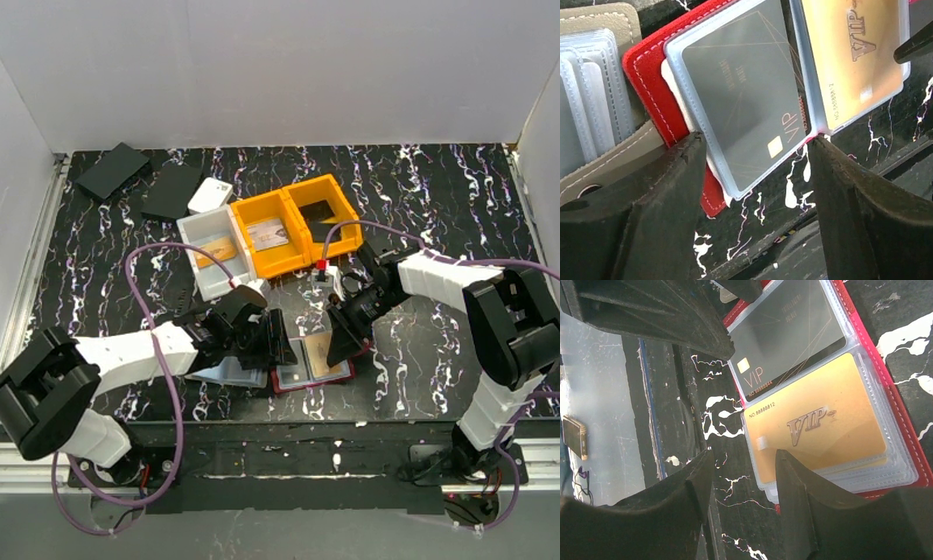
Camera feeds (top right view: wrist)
Tell me whether the red card holder seen at (645, 61) is left or right of the end effector. -> Left
How far ahead along the tool axis is the gold card seen at (850, 32) from the TCP? Use mm. Roughly is fine. -> About 51 mm
Is the pointing axis of your fingers within 20 mm of the gold card seen at (850, 32)? -> No
How far is the red card holder seen at (645, 61) in front of your fingers, counting only the direction they point? Use mm. Roughly is fine. -> About 5 mm
Guess how far the grey card seen at (745, 84) is from the lens. Use mm. Roughly is fine. -> About 150 mm
